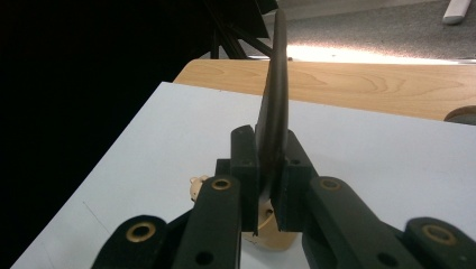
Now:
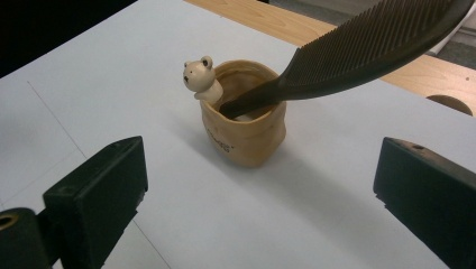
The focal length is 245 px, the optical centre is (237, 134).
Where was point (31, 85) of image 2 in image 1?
[86, 205]
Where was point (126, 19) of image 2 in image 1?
[144, 119]
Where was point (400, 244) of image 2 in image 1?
out of view
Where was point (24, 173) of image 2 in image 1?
out of view
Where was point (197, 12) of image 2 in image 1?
[199, 93]
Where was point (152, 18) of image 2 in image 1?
[164, 111]
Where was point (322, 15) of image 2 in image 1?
[323, 23]
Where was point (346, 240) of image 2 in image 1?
out of view
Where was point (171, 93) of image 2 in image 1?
hidden
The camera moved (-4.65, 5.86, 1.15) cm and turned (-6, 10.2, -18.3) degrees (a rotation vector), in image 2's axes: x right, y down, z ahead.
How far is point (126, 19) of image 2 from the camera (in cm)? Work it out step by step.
In image 1: (144, 119)
Lens distortion: small
With the camera's turn undone = (144, 119) rotated by (6, -10.2, 18.3) degrees = (103, 52)
Parallax in y = 52 - 19 = 33 px
Pixels from centre = 52 - 134 = -82 px
Depth = (focal length · move down - pixels from centre · move ahead) / parallax = (245 · 5.86 - (-82) · 1.15) / 33 = (1435.7 - (-94.3)) / 33 = 1530 / 33 = 46.4 cm
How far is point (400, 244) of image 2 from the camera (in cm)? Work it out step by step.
In image 1: out of view, so can't triangulate
Estimated depth ≈ 19.2 cm
